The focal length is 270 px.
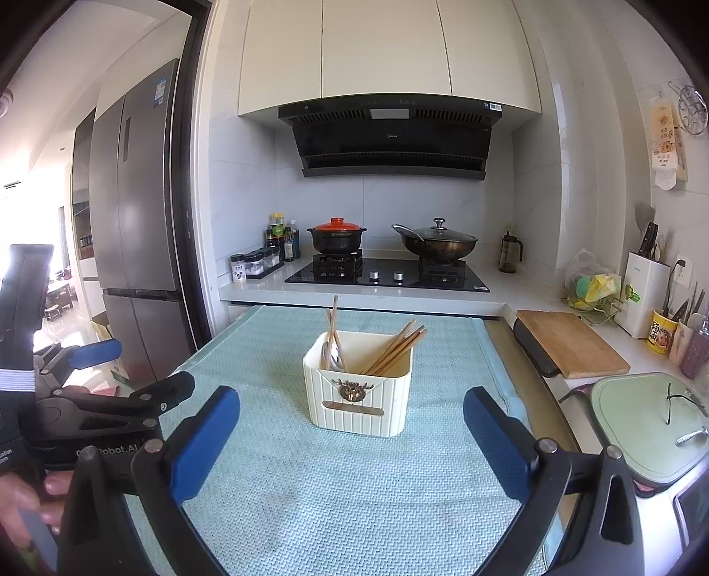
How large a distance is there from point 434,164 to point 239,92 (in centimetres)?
93.1

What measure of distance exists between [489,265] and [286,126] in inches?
48.92

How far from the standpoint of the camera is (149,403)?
107 millimetres

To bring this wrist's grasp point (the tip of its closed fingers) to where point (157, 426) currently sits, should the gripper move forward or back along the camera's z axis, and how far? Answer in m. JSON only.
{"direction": "back", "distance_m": 0.035}

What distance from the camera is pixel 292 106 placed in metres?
0.84

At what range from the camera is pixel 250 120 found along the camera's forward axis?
963 millimetres

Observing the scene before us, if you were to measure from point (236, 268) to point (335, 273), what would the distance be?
39.1cm

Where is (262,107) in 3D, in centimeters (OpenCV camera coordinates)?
(-35.4, -81.0, 84.7)

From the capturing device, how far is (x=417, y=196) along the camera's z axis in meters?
1.22

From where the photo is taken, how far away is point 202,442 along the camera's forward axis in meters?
0.08

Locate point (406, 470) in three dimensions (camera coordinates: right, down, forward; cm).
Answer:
(7.9, 23.3, 33.1)

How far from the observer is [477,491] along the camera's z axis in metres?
0.28

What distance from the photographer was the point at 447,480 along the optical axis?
0.31m

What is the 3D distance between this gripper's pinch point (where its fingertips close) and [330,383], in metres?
0.26

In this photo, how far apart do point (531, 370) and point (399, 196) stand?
1007mm

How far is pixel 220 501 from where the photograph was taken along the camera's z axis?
0.886 feet

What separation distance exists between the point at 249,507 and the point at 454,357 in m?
0.53

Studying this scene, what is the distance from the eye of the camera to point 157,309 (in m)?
1.00

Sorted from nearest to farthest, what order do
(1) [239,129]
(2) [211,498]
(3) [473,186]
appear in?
(2) [211,498]
(1) [239,129]
(3) [473,186]

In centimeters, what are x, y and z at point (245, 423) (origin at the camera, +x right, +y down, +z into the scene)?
(-18.4, 20.4, 42.2)

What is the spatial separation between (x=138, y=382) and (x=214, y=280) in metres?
1.11

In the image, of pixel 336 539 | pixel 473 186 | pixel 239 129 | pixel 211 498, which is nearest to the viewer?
pixel 336 539

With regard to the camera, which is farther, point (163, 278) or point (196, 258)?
point (163, 278)

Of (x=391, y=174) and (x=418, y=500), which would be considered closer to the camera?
(x=418, y=500)

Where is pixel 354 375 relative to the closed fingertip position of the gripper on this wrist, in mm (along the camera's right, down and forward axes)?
(5, 57, 233)

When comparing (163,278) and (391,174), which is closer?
(163,278)

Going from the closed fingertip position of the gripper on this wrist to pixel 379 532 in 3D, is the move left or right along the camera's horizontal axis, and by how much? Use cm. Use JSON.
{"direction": "right", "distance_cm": 3.4}
